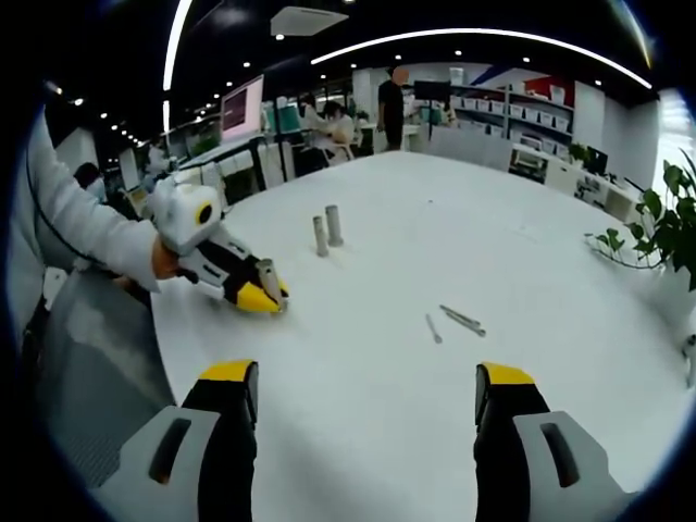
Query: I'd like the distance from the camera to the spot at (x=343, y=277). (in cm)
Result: 30.5 centimeters
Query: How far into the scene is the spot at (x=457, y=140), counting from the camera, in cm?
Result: 92.9 centimeters
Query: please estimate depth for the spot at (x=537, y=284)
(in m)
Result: 0.262 meters
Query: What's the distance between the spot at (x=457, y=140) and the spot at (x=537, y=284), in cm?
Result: 94.4 centimeters
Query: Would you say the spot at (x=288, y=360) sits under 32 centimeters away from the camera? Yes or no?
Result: yes
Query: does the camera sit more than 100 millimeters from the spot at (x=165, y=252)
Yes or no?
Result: yes
